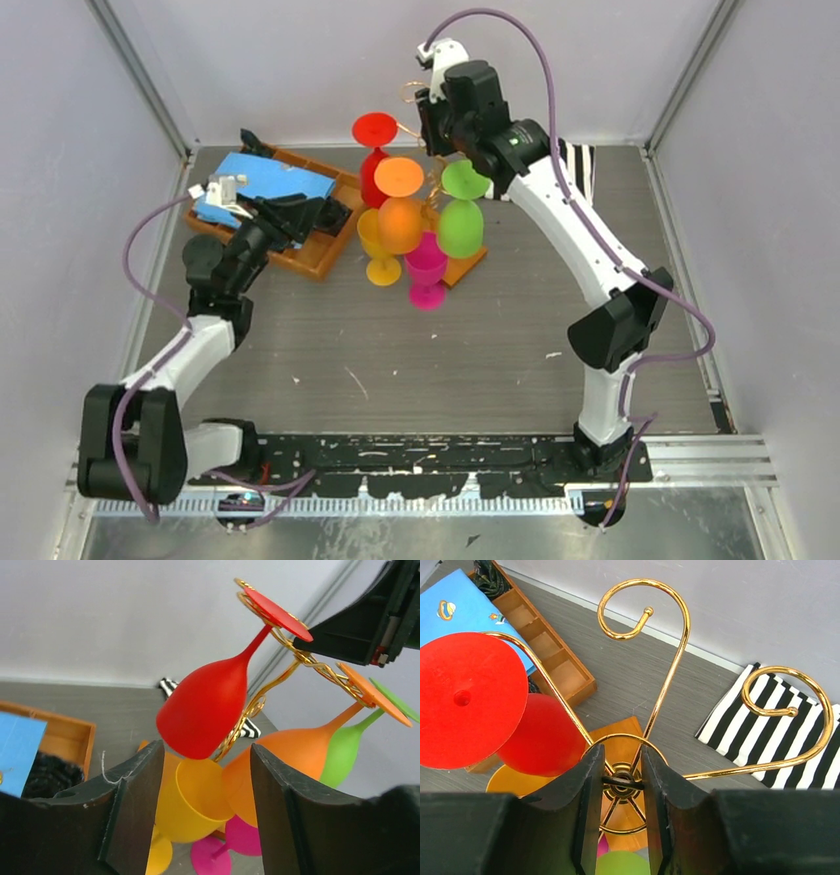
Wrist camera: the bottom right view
Q: Pixel <727, 745> to the black-and-white striped cloth at <788, 731>, how far? Answer in a sentence.
A: In the real scene, pixel <727, 745> and the black-and-white striped cloth at <788, 731> are separated by 4.8in, point to point.
Q: Give me the direct distance from pixel <781, 606> to pixel <819, 597>. Tell me briefly.
A: The 3D distance between pixel <781, 606> and pixel <819, 597> comes to 1.8in.
Q: From pixel <459, 663>, how far is pixel <628, 607>? Tell me briefly.
A: The real-world distance between pixel <459, 663> and pixel <628, 607> is approximately 17.7in.
Q: Is the camera more than 9in away from pixel <628, 607>?
A: Yes.
Q: How far does the camera sit from the black-and-white striped cloth at <788, 731>? Answer in a sentence.
A: In this image, the depth of the black-and-white striped cloth at <788, 731> is roughly 18.8in.
Q: What depth would a depth sensor at the camera report for pixel <593, 658>? Tell me briefly.
A: The camera sees pixel <593, 658> at a depth of 20.4in.
